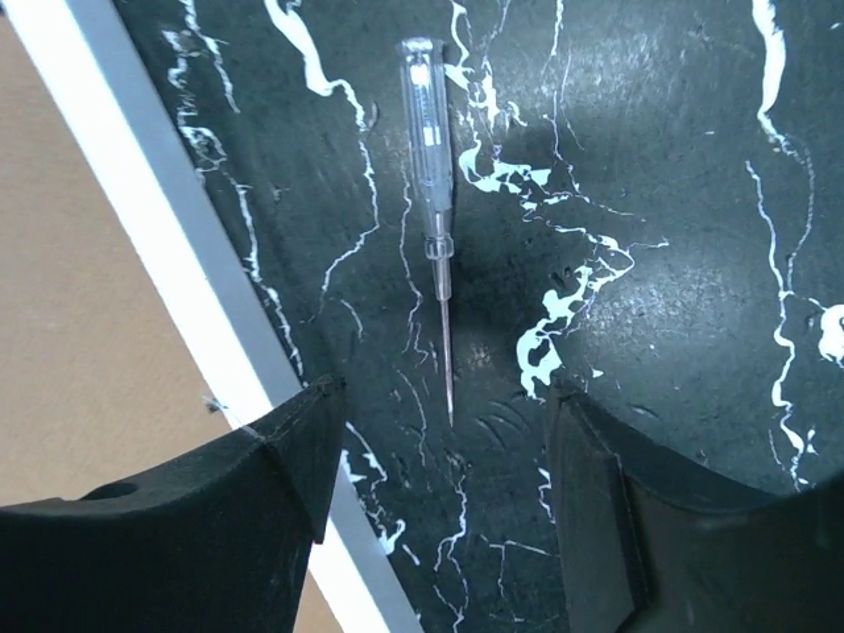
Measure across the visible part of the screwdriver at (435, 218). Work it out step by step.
Physical span: about 12.6 cm
Edge pixels: (419, 38), (453, 401)
Span in the image = sqrt((453 - 419)^2 + (401 - 38)^2) = 365 px
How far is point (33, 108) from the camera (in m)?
0.185
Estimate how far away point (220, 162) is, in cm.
20.3
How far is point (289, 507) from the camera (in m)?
0.099
